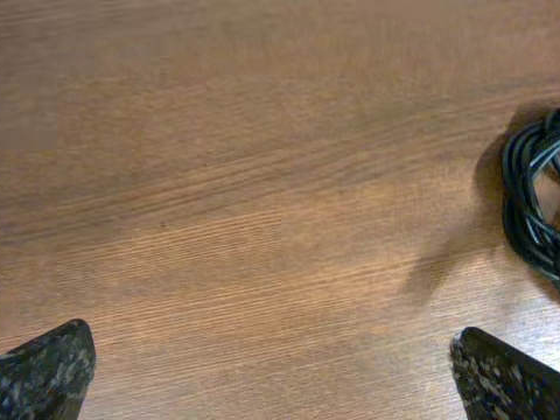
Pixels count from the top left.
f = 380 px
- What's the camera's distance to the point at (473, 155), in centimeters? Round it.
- It's about 27 cm away.
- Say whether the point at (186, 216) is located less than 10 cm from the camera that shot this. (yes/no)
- No
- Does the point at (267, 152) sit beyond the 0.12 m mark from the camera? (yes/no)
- Yes
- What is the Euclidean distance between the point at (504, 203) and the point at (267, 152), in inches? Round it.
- Roughly 7 in in a straight line.
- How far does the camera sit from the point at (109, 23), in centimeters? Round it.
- The camera is 29 cm from the point at (109, 23).
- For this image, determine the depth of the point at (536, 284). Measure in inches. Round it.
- It's roughly 10 in from the lens.
